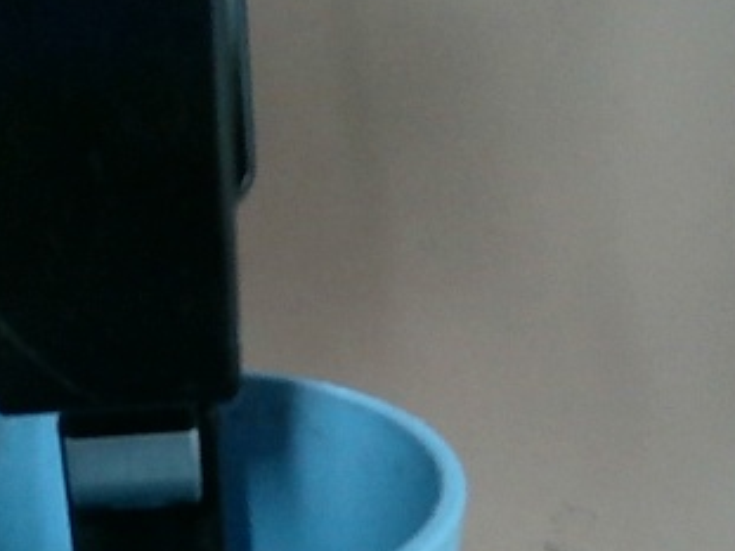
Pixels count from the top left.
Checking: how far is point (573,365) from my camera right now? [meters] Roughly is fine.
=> It's 0.43 m away.
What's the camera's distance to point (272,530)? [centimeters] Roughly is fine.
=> Its depth is about 16 cm.
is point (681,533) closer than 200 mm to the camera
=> no
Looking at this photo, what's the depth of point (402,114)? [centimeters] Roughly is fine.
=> Close to 42 cm.
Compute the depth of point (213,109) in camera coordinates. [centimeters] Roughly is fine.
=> Close to 9 cm.
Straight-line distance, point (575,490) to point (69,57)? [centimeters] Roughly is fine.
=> Best guess: 39 cm.
